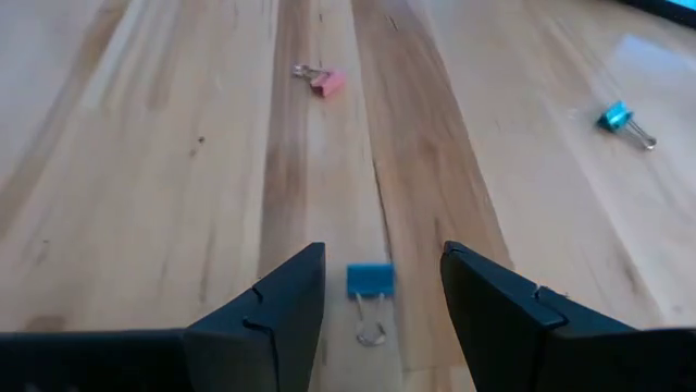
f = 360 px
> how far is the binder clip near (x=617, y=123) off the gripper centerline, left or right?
4.2in right
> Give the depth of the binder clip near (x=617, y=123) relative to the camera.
About 6.2in
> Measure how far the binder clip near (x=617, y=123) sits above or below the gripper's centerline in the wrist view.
1.2in up
